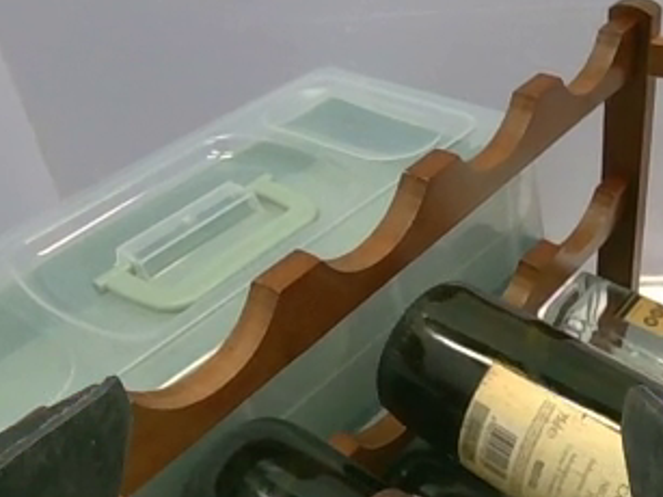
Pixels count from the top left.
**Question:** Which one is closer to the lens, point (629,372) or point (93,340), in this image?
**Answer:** Point (629,372).

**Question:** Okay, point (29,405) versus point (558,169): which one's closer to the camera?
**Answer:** Point (29,405).

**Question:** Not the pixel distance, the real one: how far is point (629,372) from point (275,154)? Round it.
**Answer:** 11 inches.

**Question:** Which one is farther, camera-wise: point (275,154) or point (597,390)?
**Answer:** Point (275,154).

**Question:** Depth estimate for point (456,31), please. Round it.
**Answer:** 25 inches.

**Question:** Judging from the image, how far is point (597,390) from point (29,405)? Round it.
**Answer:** 10 inches.

